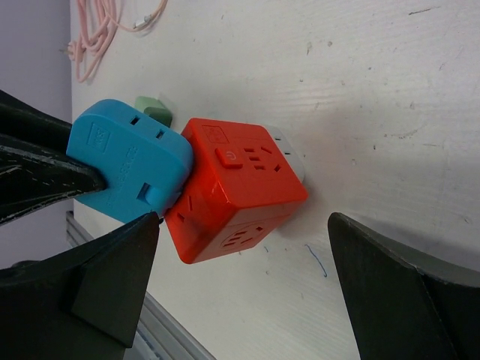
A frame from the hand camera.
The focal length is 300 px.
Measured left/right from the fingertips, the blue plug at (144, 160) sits 5 cm to the left.
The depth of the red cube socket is 14 cm.
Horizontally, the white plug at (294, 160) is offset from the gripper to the right.
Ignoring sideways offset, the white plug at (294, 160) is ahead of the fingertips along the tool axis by 5 cm.
